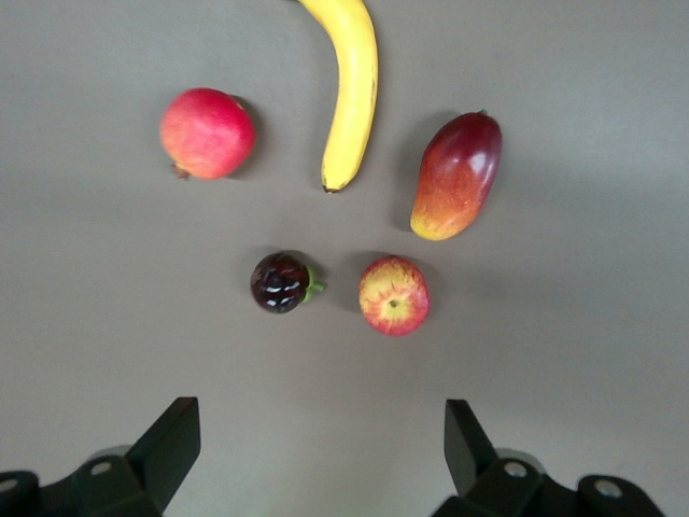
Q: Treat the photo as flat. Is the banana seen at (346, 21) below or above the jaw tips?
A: Above
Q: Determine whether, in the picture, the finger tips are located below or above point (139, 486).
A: Above
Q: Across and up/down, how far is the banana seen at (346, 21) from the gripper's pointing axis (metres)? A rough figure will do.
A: Right by 0.01 m; up by 0.25 m
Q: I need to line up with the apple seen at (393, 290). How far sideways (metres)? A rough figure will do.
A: Right by 0.05 m
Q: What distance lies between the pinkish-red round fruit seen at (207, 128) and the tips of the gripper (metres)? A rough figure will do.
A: 0.28 m
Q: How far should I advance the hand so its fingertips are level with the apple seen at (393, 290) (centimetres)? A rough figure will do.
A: 23 cm
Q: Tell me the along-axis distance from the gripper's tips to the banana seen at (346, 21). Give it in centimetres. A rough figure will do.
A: 20 cm
